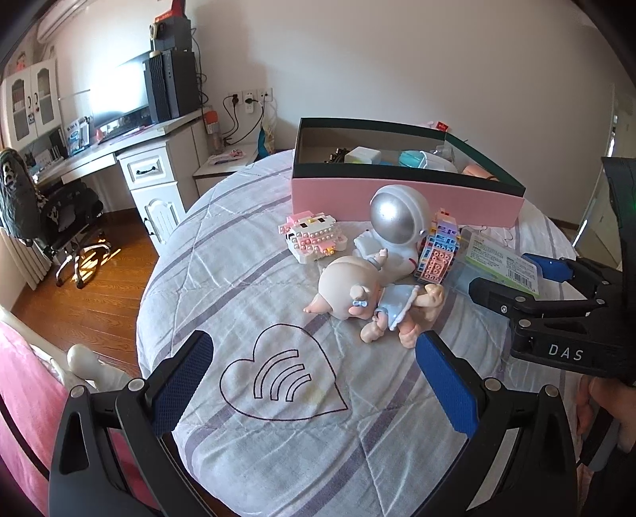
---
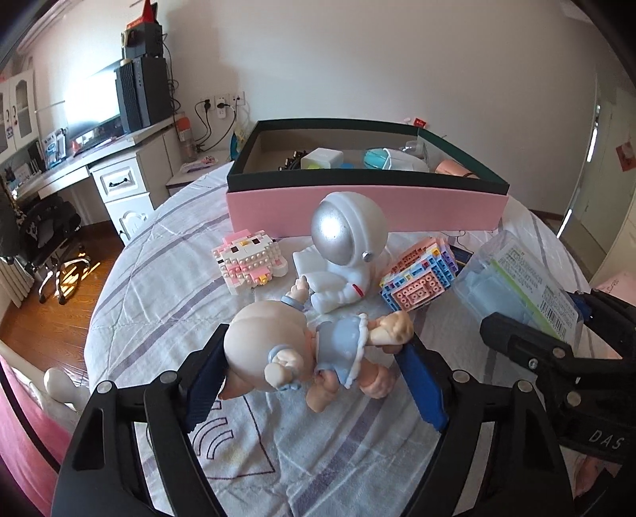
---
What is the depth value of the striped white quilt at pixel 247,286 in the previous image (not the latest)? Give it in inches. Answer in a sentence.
The camera is separated from the striped white quilt at pixel 247,286 in the previous image (not the latest) by 6.7 inches.
